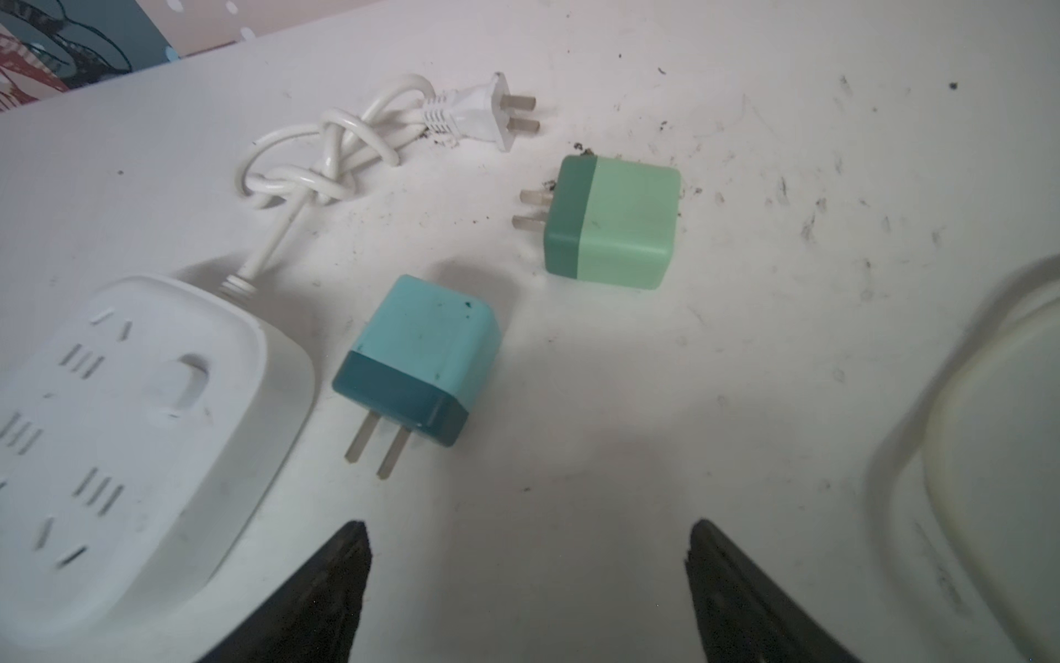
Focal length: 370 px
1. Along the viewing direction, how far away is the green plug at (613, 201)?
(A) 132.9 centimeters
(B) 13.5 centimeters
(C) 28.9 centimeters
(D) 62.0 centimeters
B
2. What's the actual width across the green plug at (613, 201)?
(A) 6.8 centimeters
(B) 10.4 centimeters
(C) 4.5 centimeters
C
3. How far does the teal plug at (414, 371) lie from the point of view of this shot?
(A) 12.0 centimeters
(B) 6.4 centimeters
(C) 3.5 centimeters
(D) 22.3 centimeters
A
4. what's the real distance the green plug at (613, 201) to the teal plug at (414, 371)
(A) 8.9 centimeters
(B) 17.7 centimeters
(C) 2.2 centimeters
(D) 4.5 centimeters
A
